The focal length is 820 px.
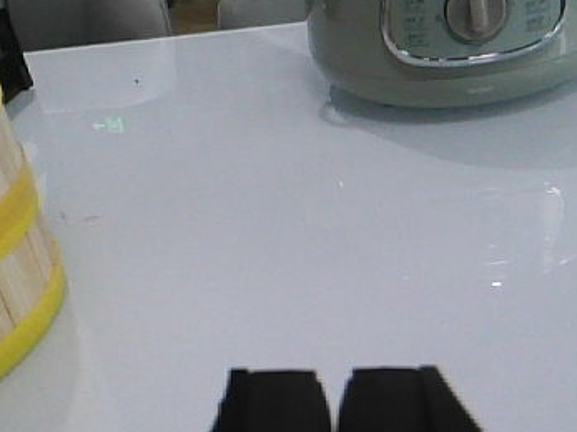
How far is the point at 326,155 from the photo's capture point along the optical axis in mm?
578

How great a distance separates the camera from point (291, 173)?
1.841ft

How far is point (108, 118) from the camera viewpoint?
0.708 metres

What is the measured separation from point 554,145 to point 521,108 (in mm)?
65

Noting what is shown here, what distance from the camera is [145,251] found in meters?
0.502

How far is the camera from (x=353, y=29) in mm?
580

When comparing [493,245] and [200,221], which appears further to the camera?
[200,221]

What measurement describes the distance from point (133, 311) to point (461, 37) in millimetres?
275

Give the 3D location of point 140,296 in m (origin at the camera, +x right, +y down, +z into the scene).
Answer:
(-0.082, 0.045, 0.459)

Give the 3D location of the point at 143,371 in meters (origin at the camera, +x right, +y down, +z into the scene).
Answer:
(-0.070, 0.075, 0.402)

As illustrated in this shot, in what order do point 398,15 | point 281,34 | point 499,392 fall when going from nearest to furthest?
point 499,392
point 398,15
point 281,34

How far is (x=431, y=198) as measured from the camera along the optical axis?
500 millimetres

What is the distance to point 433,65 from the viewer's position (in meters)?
0.552

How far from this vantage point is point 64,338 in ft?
1.439

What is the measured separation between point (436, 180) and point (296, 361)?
184mm

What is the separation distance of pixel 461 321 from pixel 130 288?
0.190 metres

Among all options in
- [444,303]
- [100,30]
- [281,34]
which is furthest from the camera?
[100,30]

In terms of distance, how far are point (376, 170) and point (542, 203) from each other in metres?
0.118

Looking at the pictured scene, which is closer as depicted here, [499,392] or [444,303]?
[499,392]

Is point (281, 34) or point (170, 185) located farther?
point (281, 34)

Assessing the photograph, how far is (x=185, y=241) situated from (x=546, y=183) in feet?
0.732

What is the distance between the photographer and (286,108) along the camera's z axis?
26.12 inches

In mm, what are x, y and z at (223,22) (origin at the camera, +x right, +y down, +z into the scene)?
(-73, -218, 923)
